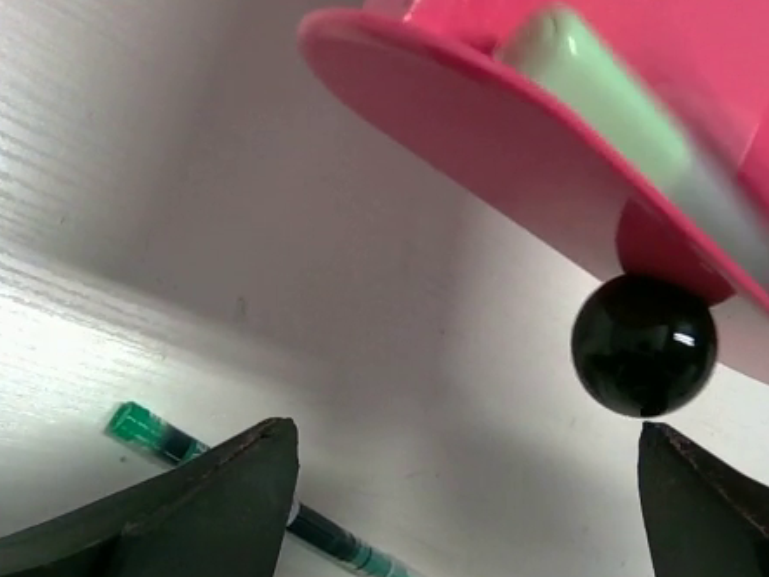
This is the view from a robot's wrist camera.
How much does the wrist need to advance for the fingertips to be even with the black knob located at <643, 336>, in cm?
~0.6 cm.

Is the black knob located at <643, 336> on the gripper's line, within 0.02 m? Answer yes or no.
No.

